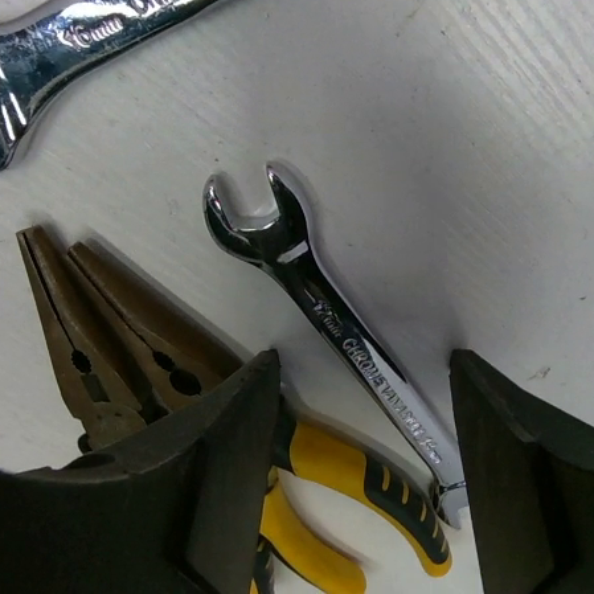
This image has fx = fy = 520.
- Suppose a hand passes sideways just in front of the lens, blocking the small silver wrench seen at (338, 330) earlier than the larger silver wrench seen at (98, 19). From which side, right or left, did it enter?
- Right.
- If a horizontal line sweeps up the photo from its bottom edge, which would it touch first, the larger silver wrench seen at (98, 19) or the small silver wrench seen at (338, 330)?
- The small silver wrench.
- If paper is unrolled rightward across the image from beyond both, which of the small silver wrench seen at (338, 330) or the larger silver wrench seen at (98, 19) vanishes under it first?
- The larger silver wrench.
